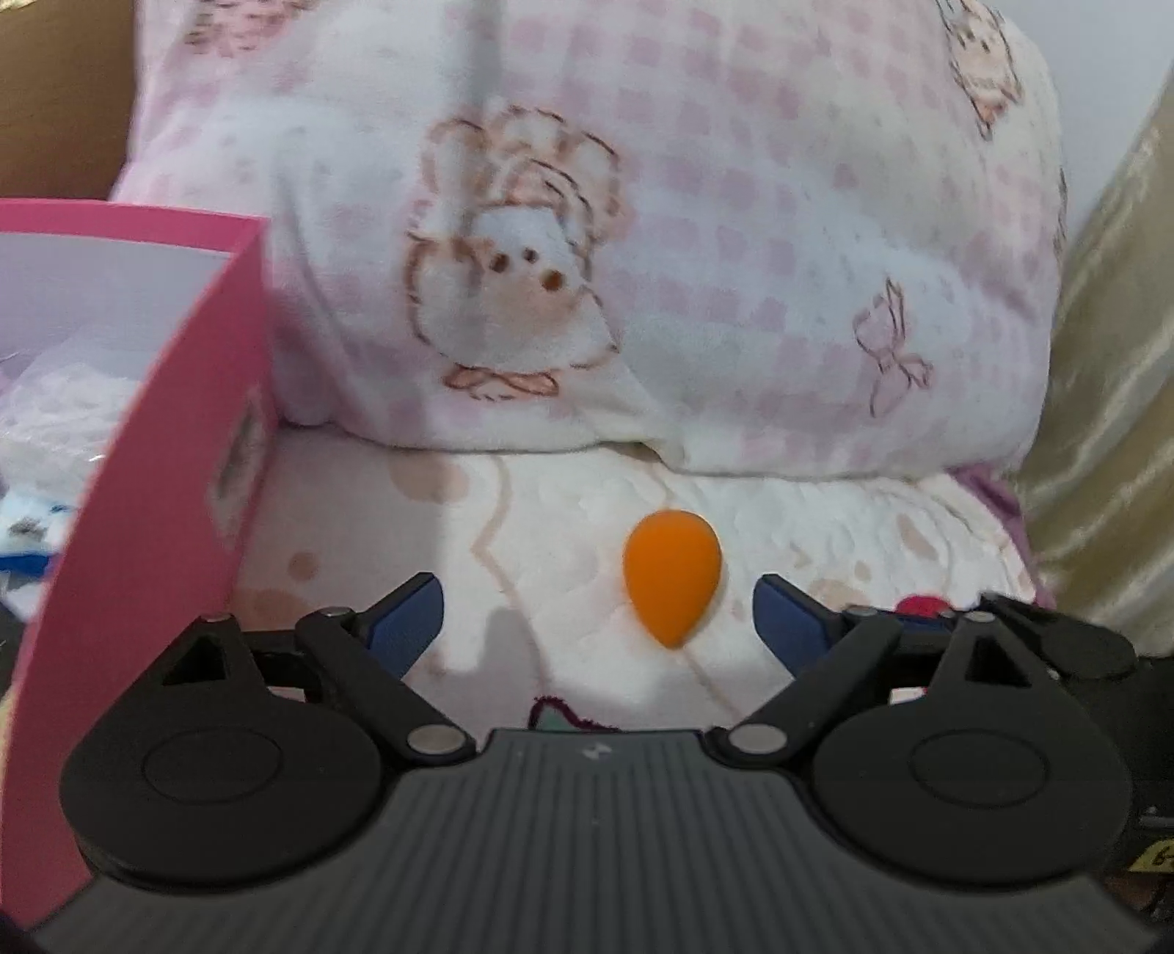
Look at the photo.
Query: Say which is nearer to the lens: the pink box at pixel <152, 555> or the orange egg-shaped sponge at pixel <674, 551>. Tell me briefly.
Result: The pink box is closer.
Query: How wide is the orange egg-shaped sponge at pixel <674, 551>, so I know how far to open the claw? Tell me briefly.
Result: Around 1.4 inches across.
